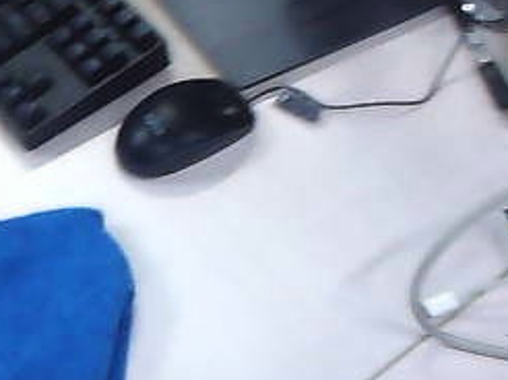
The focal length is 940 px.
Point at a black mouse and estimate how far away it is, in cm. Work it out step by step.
Location: (186, 120)
Endpoints: (116, 156), (240, 94)
Span in the image = sqrt((240 - 116)^2 + (156 - 94)^2) = 139 px
True span: about 10.7 cm
Depth = focal length * true span / span in the image = 940 * 10.7 / 139 = 72.4 cm
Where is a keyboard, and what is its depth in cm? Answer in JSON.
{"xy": [15, 11], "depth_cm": 73.6}
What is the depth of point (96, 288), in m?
0.603
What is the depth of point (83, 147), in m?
0.707
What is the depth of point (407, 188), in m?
0.703
